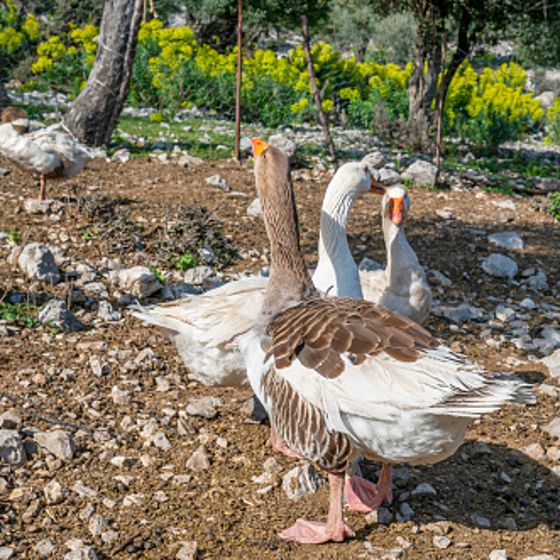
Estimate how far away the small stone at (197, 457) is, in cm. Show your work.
Opposite edges: (199, 445), (199, 470)
True size ~ 12.7 cm
Apparent size = 470 - 445 = 25 px
Focal length ~ 650 px
Depth = focal length * true size / apparent size = 650 * 12.7 / 25 = 330.2 cm
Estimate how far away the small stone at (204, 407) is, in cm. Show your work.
Opposite edges: (186, 406), (218, 412)
True size ~ 19.5 cm
Apparent size = sqrt((218 - 186)**2 + (412 - 406)**2) = 33 px
Depth = focal length * true size / apparent size = 650 * 19.5 / 33 = 384.1 cm
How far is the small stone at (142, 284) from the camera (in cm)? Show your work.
Opposite edges: (117, 283), (161, 283)
True size ~ 34.7 cm
Apparent size = 161 - 117 = 44 px
Depth = focal length * true size / apparent size = 650 * 34.7 / 44 = 512.6 cm
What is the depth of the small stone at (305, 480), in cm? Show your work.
Opposite edges: (286, 495), (316, 471)
True size ~ 19.6 cm
Apparent size = sqrt((316 - 286)**2 + (495 - 471)**2) = 38 px
Depth = focal length * true size / apparent size = 650 * 19.6 / 38 = 335.3 cm
